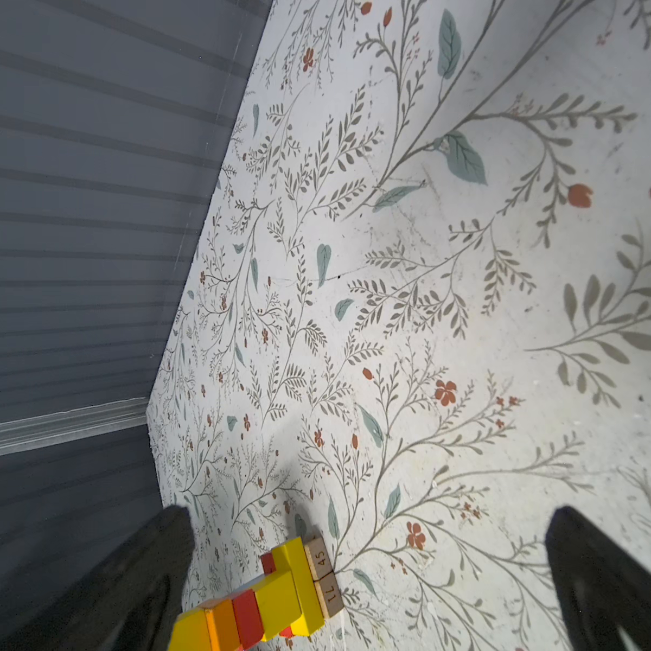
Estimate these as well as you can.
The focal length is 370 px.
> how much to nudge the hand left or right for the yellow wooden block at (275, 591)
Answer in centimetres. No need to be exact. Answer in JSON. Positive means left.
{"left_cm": 7}
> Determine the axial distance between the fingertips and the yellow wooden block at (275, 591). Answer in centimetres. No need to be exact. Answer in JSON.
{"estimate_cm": 9}
